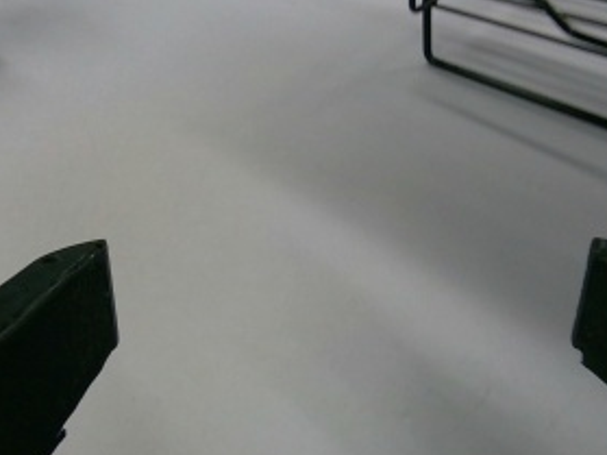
What's the depth to the surface at x=273, y=83?
a. 3.8 centimetres
b. 13.8 centimetres
c. 7.3 centimetres
d. 26.2 centimetres
d.
Of the surface at x=72, y=57 and the surface at x=544, y=173, which sits deeper in the scene?
a. the surface at x=544, y=173
b. the surface at x=72, y=57
b.
Out of the surface at x=599, y=443 and the surface at x=349, y=31, which is closer in?
a. the surface at x=599, y=443
b. the surface at x=349, y=31
a.
Check which of the surface at x=16, y=369 and the surface at x=399, y=173 is farther from the camera.
a. the surface at x=16, y=369
b. the surface at x=399, y=173
b.
Find the distance between the surface at x=16, y=369 and the surface at x=544, y=173.
a. 19.2 centimetres
b. 31.4 centimetres
c. 51.4 centimetres
a.
Please give distance of the surface at x=599, y=443 from the surface at x=72, y=57.
a. 159.1 centimetres
b. 336.0 centimetres
c. 35.7 centimetres
d. 75.4 centimetres
c.
